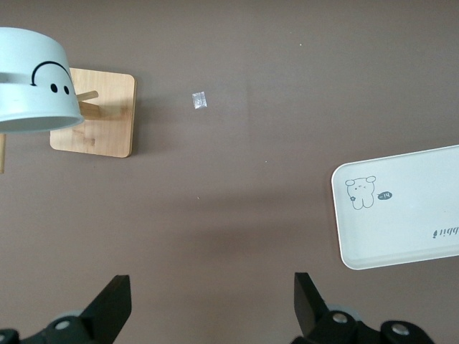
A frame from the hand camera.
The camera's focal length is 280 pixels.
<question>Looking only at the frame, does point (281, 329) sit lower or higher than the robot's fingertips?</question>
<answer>In the frame, point (281, 329) appears lower than the robot's fingertips.</answer>
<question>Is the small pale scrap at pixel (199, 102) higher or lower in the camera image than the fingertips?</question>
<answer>The small pale scrap at pixel (199, 102) is higher in the camera image.</answer>
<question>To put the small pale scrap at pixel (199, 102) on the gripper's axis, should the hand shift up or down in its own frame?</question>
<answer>Move up.</answer>
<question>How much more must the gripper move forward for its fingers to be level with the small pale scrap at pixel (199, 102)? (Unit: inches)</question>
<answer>Estimated 15.1 inches.</answer>
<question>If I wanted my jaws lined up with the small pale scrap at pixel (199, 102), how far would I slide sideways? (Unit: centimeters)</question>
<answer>Maybe 5.2 centimeters left.</answer>
